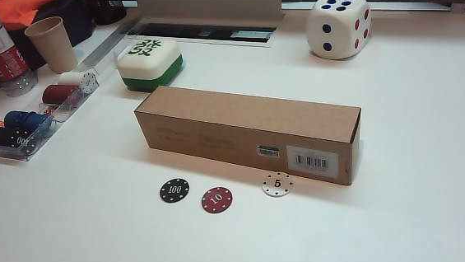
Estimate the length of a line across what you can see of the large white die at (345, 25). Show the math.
Actual size ≈ 10.4 cm
Opposite edges: (307, 25), (369, 25)
Size in the image = 369 − 307 = 62 px
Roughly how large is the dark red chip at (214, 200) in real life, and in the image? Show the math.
Actual size ≈ 3.9 cm
Opposite edges: (201, 200), (232, 200)
Size in the image = 232 − 201 = 31 px
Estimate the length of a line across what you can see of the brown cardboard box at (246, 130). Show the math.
Actual size ≈ 8.7 cm
Opposite edges: (243, 164), (250, 97)
Size in the image = √((250 − 243)² + (164 − 97)²) = 67 px
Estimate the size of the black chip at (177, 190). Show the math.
Actual size ≈ 3.8 cm
Opposite edges: (160, 190), (188, 190)
Size in the image = 188 − 160 = 28 px
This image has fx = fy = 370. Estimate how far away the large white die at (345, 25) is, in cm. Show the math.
Distance from the camera = focal length × actual size ÷ size in the image = 370 × 10.4 ÷ 62 = 62.1 cm
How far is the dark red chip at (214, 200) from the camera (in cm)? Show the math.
Distance from the camera = focal length × actual size ÷ size in the image = 370 × 3.9 ÷ 31 = 46.5 cm
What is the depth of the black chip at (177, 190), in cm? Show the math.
Distance from the camera = focal length × actual size ÷ size in the image = 370 × 3.8 ÷ 28 = 50.2 cm
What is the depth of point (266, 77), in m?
0.637
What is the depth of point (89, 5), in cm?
90.0
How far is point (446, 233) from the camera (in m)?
0.375
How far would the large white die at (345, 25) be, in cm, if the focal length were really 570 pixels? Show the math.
Distance from the camera = focal length × actual size ÷ size in the image = 570 × 10.4 ÷ 62 = 95.6 cm
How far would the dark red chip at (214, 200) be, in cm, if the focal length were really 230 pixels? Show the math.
Distance from the camera = focal length × actual size ÷ size in the image = 230 × 3.9 ÷ 31 = 28.9 cm
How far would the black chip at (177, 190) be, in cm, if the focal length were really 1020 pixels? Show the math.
Distance from the camera = focal length × actual size ÷ size in the image = 1020 × 3.8 ÷ 28 = 138.4 cm
